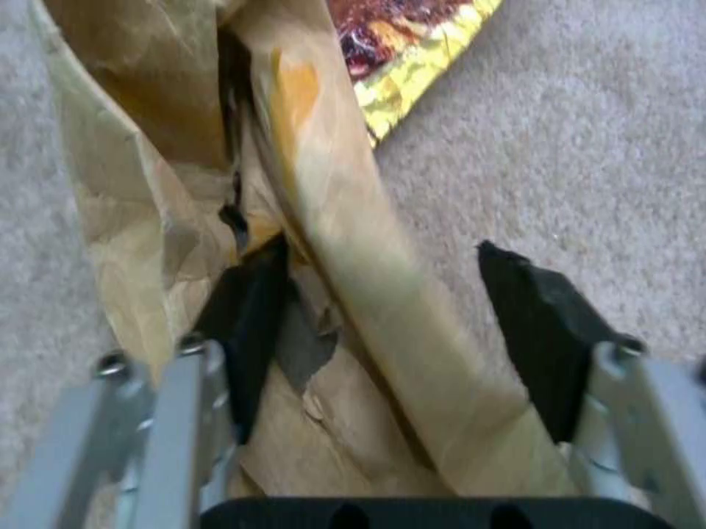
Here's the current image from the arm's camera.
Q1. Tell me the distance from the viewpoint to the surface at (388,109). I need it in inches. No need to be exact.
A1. It's 6 inches away.

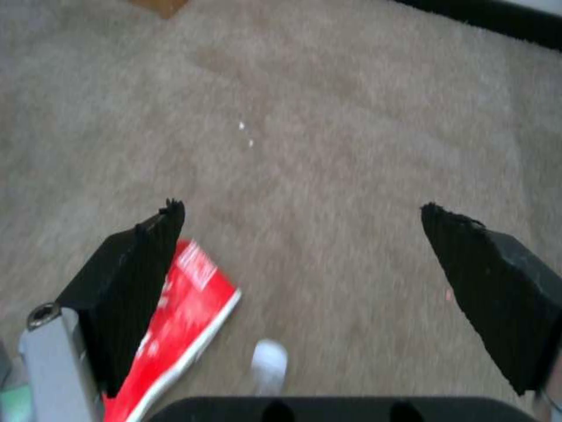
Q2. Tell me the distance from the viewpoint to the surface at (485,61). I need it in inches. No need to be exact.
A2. It's 24 inches away.

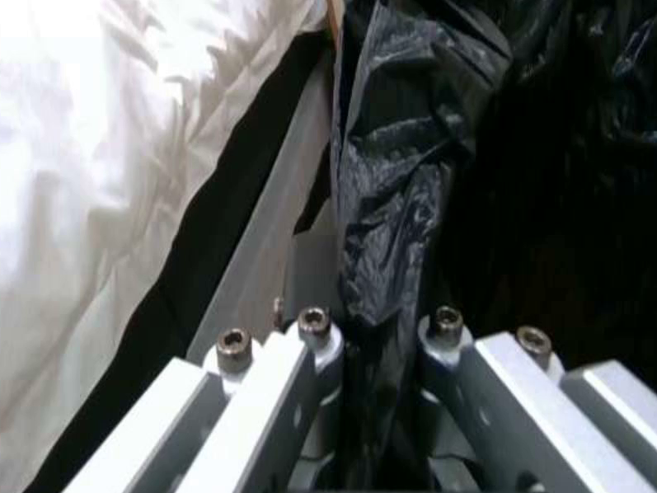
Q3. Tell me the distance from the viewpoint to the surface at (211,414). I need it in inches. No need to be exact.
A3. It's 3 inches away.

